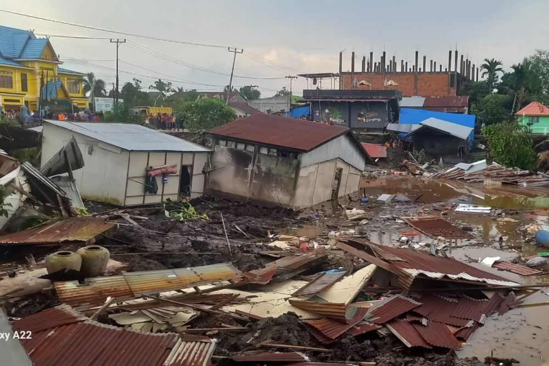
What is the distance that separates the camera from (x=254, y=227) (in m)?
14.1

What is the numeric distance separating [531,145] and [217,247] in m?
27.1

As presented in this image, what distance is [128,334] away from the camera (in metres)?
5.32

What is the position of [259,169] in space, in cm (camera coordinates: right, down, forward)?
(-56, -51, 1788)

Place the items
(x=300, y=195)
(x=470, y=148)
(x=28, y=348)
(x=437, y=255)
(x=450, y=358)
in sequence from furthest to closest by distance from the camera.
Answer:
(x=470, y=148) > (x=300, y=195) > (x=437, y=255) > (x=450, y=358) > (x=28, y=348)

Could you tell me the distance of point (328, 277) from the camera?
8.56 m

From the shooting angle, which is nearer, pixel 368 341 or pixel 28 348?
pixel 28 348

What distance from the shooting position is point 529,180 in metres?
26.2

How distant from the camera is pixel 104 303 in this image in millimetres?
6559

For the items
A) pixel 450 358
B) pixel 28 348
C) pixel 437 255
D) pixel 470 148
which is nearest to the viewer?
pixel 28 348

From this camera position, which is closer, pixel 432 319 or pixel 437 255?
pixel 432 319

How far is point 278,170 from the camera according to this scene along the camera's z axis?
17.5 metres

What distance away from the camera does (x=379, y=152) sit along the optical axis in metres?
34.9

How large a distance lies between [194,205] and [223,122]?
15.2 meters

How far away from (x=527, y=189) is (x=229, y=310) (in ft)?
76.7

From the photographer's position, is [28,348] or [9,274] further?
[9,274]

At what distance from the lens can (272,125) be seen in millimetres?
19969

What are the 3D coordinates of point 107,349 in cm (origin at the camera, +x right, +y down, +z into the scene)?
(-180, 179, 498)

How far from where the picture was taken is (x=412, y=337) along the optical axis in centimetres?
682

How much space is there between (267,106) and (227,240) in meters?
52.8

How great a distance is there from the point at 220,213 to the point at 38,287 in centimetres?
856

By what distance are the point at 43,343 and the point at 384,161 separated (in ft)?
106

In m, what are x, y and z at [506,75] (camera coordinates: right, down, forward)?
(25.51, -11.83, 50.94)
